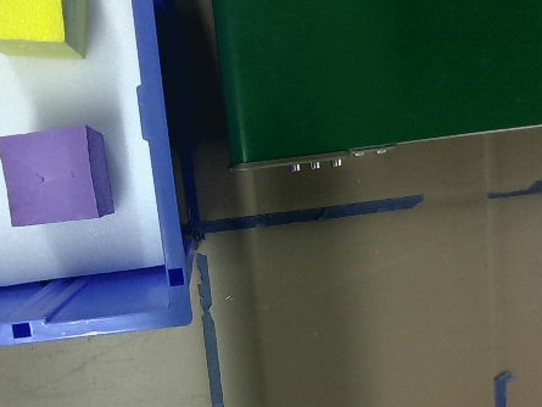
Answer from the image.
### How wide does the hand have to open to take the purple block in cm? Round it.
About 7 centimeters.

